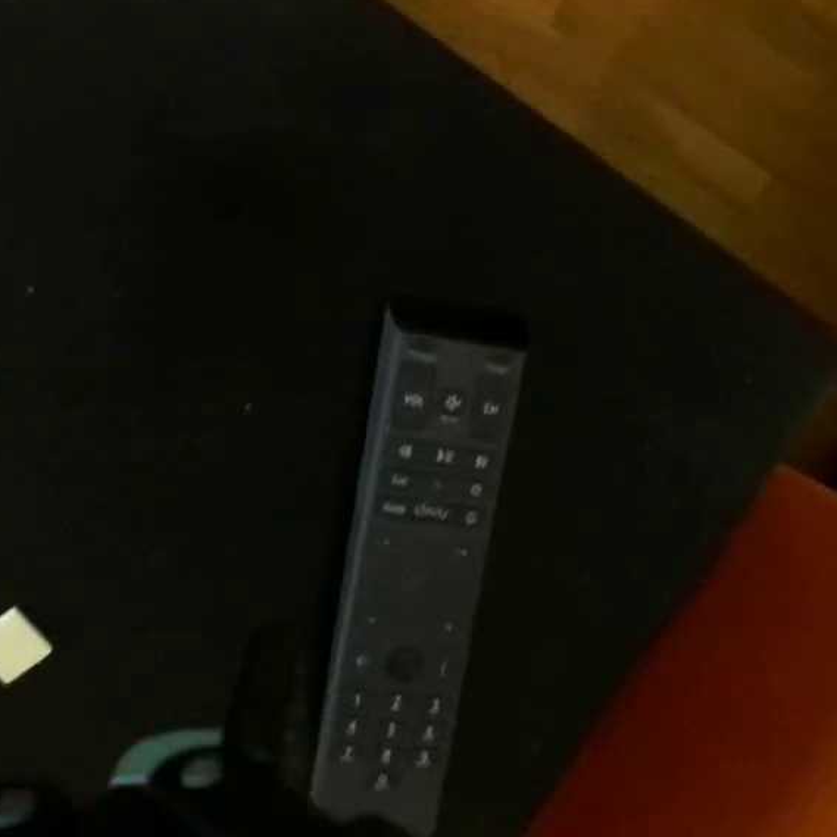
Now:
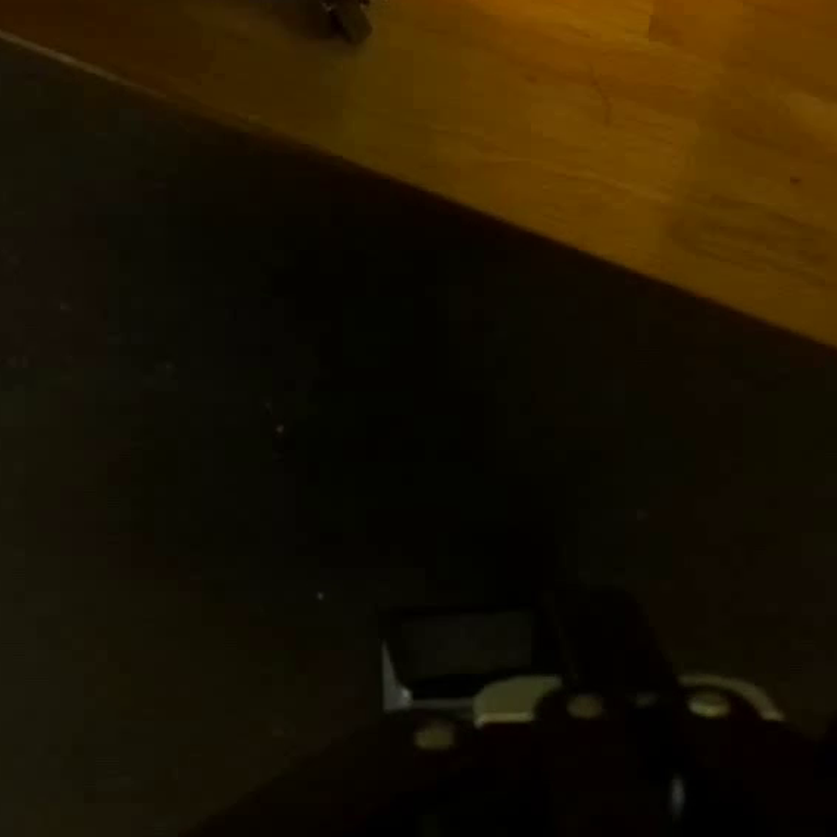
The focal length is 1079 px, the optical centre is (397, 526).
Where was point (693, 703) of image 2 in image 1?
on the gripper
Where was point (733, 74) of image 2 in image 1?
[614, 74]
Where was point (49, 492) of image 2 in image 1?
[221, 168]
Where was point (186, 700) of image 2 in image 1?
[267, 313]
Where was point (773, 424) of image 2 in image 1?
[614, 221]
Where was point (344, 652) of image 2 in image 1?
[362, 303]
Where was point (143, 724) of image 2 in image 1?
[240, 322]
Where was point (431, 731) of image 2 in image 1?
on the gripper
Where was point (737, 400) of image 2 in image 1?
[598, 203]
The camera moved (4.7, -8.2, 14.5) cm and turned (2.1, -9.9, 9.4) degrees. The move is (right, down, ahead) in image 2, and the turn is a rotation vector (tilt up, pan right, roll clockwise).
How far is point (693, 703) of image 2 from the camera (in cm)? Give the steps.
Match in image 1: it moves with the camera, so can't triangulate
Depth by eye ≈ 12.9 cm
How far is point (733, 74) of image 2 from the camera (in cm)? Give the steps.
Match in image 1: (614, 74)
Lens distortion: small
Without the rotation = (614, 74) rotated by (-2.1, 9.9, -9.4) degrees = (733, 55)
Shift in y = 55 - 74 = -19 px
Pixels from centre = 55 - 526 = -471 px
Depth = (focal length × move down - pixels from centre × move ahead) / shift = (1079 × (-8.2) - (-471) × 14.5) / (-19) = (-8847.8 - (-6829.5)) / (-19) = -2018.3 / (-19) = 106.2 cm
